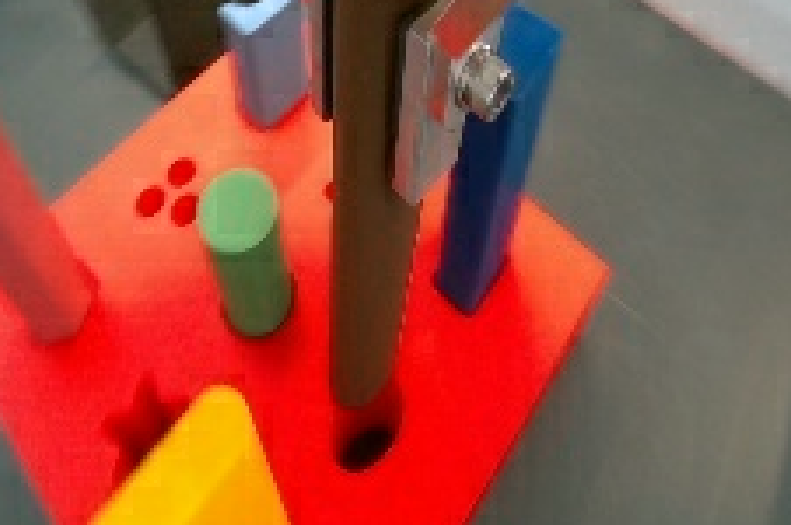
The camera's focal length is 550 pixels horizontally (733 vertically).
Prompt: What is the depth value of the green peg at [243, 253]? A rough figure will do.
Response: 211 millimetres

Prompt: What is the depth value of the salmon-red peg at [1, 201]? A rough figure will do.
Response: 200 millimetres

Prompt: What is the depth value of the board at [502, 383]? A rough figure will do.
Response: 237 millimetres

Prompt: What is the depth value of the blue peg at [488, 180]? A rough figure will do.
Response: 198 millimetres

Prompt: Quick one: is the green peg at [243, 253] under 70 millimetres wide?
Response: yes

